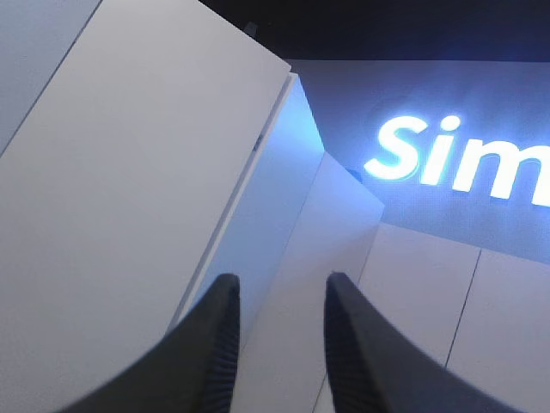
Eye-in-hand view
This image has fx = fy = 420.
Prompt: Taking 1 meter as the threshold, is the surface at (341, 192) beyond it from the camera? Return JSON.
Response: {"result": true}

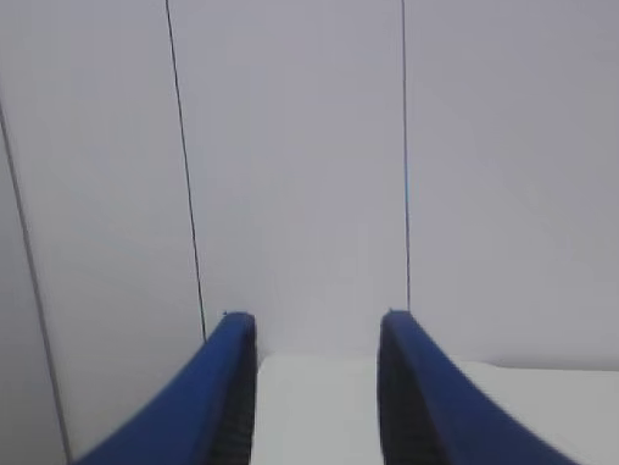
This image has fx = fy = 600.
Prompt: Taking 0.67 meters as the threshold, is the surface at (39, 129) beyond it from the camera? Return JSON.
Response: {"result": true}

